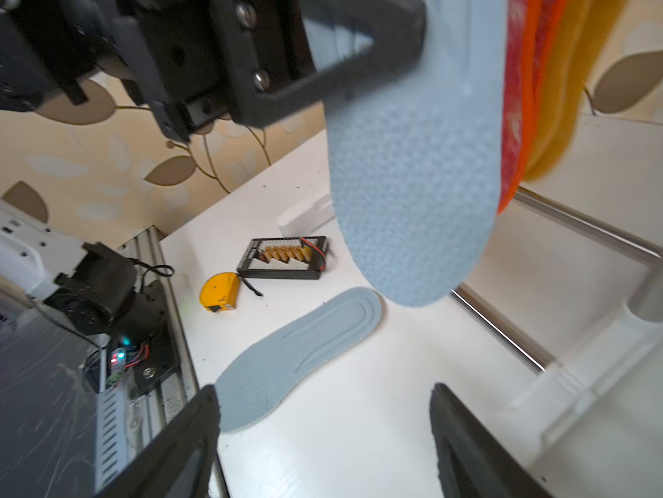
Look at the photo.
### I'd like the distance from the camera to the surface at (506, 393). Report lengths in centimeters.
25.9

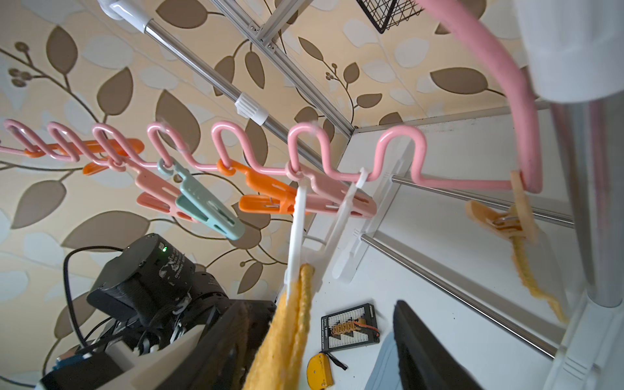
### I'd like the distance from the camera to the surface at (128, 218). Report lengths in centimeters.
55.0

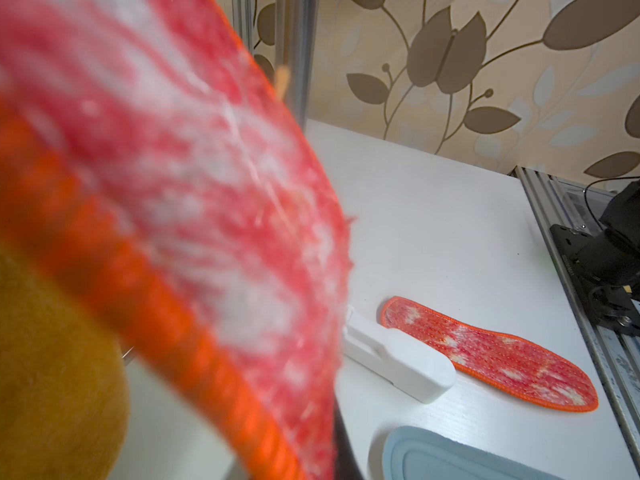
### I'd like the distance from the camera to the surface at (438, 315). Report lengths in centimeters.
34.0

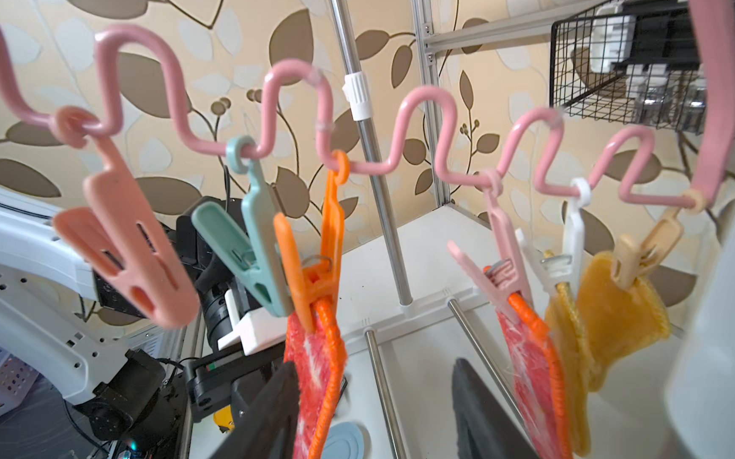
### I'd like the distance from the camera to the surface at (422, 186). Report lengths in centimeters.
87.1

